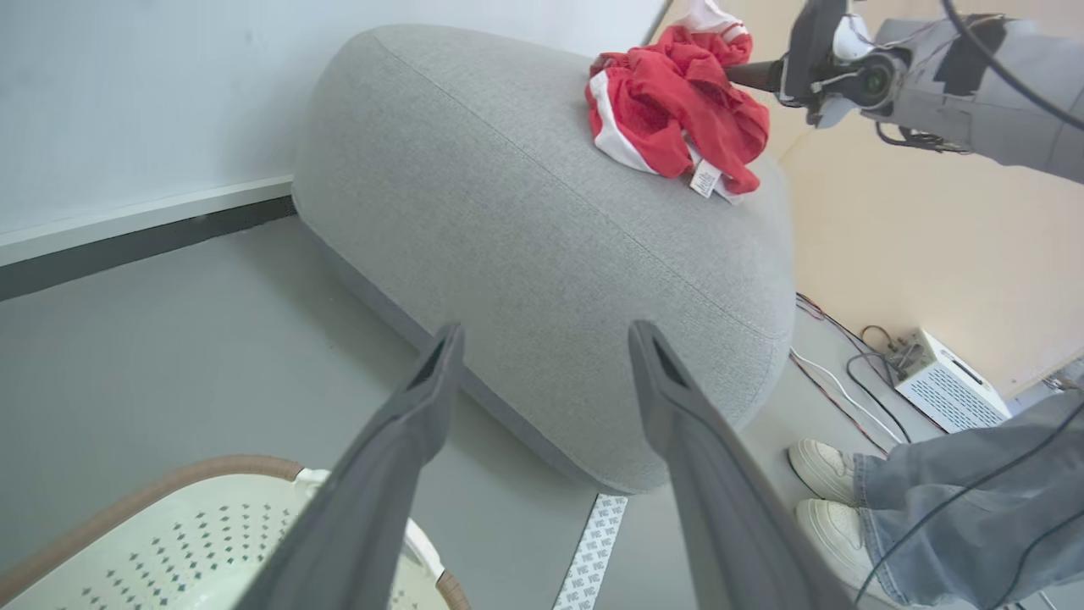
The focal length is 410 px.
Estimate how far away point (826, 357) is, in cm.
116.2
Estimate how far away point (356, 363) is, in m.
0.51
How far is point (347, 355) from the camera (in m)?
0.51
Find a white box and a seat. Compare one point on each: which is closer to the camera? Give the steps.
White box: at (948, 389), depth: about 114.1 cm
Seat: at (526, 213), depth: about 36.4 cm
Comparison: 36.4 < 114.1
Closer to the camera: seat
